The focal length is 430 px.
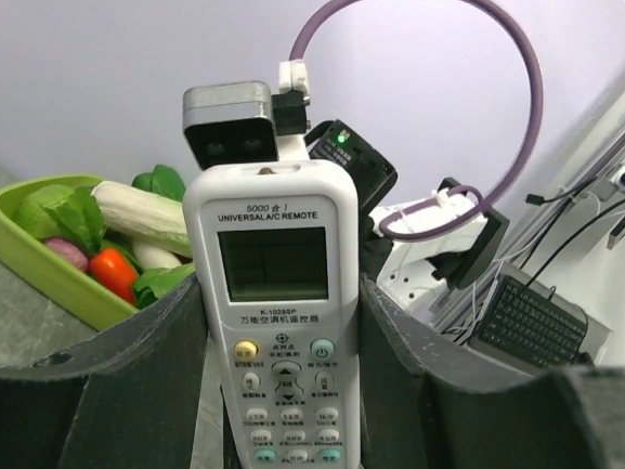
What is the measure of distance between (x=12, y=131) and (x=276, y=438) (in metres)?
0.87

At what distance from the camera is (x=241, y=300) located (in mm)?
129

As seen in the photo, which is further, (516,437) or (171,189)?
(171,189)

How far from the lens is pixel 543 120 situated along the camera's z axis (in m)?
0.77

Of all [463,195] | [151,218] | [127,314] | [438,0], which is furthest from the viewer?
[438,0]

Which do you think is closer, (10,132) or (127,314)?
(127,314)

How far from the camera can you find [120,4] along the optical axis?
2.304ft

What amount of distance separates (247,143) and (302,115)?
29 mm

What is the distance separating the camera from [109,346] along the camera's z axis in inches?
3.31

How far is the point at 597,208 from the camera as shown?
76.2cm

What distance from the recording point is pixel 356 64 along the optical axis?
2.399ft

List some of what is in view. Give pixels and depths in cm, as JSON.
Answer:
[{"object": "white remote control", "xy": [275, 330], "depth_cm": 13.3}]

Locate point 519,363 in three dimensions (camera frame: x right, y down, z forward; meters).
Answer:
(0.401, 0.250, 0.823)

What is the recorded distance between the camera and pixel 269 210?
0.12 m

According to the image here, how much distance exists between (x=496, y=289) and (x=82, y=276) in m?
0.66

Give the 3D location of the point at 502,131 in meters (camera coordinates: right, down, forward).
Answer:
(0.340, -0.185, 0.764)

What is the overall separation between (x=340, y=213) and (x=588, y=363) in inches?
38.70

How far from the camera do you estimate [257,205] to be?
0.379 ft
